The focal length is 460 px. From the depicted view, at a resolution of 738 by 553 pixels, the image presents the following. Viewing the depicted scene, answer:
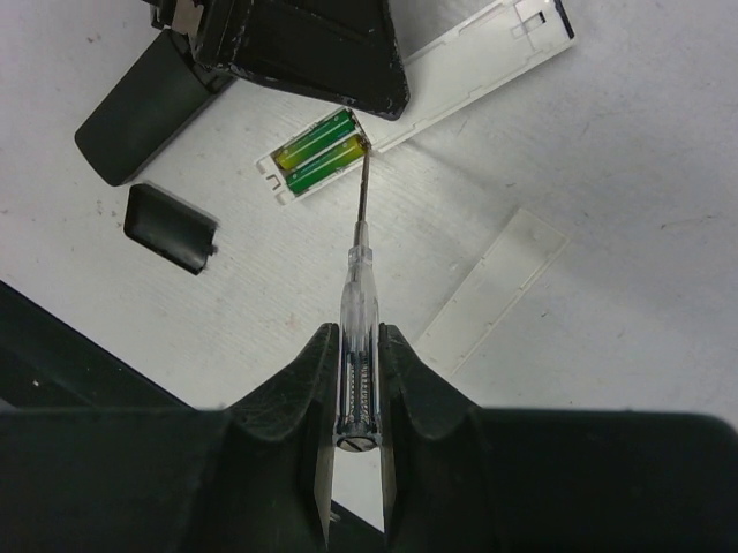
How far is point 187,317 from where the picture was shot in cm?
31.2

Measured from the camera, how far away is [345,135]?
208 mm

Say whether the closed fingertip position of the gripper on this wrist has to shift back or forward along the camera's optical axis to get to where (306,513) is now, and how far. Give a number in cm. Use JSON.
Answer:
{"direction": "back", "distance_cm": 8.5}

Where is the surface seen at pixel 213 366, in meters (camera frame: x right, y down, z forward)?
(-0.109, 0.066, 0.325)

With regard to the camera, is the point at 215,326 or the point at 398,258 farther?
the point at 215,326

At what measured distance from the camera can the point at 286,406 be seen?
7.8 cm

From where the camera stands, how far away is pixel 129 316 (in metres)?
0.33

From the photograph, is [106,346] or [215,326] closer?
[215,326]

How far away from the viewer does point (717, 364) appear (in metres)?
0.22

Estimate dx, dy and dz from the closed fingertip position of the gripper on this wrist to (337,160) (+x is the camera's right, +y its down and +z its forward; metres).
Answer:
(-0.011, -0.072, 0.064)

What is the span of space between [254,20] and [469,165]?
0.12m

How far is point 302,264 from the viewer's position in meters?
0.27

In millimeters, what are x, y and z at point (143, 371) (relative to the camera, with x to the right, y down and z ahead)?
(-172, 75, 349)

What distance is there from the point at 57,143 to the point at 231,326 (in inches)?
6.24

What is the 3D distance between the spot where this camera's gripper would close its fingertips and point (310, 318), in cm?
13.7

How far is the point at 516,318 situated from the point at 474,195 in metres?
0.07

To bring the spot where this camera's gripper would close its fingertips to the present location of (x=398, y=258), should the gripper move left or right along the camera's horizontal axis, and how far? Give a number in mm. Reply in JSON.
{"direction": "right", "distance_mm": 20}

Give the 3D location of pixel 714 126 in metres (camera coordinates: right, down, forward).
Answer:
(0.144, -0.061, 0.185)

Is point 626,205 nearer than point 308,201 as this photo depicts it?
Yes

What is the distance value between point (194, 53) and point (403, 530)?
0.439 ft

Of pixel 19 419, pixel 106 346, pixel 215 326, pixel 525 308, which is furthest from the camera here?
pixel 106 346

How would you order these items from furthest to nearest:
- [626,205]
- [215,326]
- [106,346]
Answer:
1. [106,346]
2. [215,326]
3. [626,205]

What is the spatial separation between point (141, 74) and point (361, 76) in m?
0.14

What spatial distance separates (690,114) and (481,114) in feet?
0.28

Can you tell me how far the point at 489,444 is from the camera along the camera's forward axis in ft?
0.11

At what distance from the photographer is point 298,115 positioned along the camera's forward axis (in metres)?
0.23

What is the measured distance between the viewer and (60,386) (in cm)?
38.4
